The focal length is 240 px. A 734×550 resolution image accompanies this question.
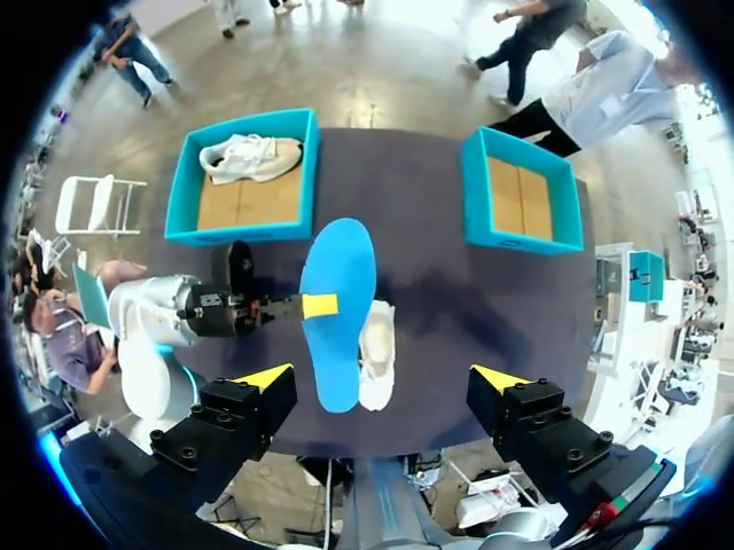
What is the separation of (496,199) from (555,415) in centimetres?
71.0

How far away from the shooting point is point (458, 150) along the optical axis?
0.632m

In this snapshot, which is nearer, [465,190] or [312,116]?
[312,116]

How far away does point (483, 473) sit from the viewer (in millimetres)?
1504

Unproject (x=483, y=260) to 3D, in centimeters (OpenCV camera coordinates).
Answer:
(28.4, -6.0, 64.2)

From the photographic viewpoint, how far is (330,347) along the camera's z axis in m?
0.281

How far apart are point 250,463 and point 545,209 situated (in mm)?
2357

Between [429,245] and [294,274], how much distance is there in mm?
355

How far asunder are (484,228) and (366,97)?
60.47 inches

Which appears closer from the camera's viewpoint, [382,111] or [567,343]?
[567,343]

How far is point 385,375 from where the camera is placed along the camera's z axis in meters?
0.507

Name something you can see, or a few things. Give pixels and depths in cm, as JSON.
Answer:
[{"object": "shoe", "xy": [379, 355], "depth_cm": 53.1}, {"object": "insole", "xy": [343, 303], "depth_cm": 27.6}]

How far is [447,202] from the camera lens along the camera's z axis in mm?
628

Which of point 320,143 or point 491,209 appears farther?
point 320,143

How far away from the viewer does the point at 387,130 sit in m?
0.605

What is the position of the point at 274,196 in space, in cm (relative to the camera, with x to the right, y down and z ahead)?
(-28.4, -22.4, 56.1)

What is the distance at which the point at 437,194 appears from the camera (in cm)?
62.4

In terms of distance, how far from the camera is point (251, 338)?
0.561 m
